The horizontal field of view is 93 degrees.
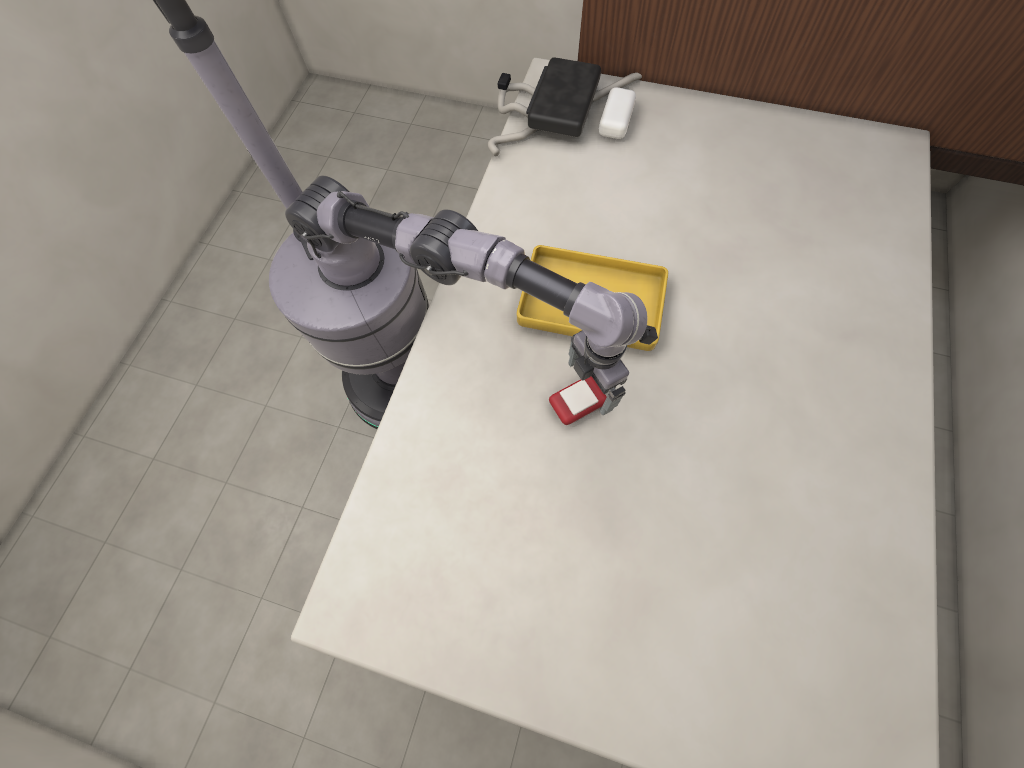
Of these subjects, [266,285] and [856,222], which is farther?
[266,285]

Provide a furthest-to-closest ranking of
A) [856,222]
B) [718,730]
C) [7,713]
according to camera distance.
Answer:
[7,713], [856,222], [718,730]

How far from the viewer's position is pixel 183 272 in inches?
86.22

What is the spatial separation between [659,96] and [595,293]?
111.3 cm

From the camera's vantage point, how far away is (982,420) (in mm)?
1694

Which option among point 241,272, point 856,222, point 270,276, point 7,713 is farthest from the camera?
point 241,272

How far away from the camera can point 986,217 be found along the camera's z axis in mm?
1932

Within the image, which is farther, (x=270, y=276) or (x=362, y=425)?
(x=362, y=425)

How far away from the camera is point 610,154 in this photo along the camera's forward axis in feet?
4.579

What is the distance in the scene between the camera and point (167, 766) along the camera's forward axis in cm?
149.7

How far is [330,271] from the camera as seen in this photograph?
3.550ft

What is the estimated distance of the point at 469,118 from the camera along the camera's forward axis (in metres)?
2.495

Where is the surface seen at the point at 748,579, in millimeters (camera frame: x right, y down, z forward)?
(472, 390, 966)

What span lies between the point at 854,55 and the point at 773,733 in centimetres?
161.1

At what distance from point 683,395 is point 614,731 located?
0.682 m

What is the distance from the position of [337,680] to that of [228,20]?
2.681m

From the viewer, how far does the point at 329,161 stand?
7.920 ft

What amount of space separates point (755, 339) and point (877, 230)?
48.8 cm

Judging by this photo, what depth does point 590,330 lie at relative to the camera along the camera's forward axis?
0.734 metres

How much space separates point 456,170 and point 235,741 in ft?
7.873

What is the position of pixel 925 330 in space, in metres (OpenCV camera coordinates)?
(0.989, -0.128, 1.157)

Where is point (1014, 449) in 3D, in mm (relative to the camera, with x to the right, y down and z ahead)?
(1604, 209, 1544)

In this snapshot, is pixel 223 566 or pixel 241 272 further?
pixel 241 272
